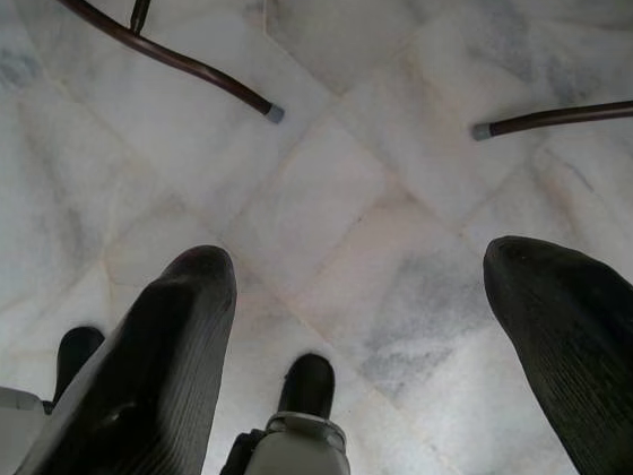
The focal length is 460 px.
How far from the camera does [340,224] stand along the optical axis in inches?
27.43

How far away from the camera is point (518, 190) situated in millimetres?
706

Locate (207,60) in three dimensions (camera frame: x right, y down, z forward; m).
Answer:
(-0.180, -0.292, 0.742)

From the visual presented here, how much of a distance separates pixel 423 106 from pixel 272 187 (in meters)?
0.28

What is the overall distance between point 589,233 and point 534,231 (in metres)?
0.09

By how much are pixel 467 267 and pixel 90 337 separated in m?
0.56

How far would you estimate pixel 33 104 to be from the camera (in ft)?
2.38

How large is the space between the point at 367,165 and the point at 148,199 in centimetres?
34.4

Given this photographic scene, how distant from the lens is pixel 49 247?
0.69 m

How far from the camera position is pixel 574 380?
72mm

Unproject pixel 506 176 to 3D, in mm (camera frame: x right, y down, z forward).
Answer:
(297, -95, 710)

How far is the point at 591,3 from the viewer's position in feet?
2.64

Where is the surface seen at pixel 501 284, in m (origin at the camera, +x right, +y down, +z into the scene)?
(0.039, 0.010, 0.096)

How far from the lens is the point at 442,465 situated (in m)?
0.65

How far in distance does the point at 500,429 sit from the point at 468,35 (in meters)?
0.62

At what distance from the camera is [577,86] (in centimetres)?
74.9

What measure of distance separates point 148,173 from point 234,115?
163 millimetres

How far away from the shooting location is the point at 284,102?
2.396 feet
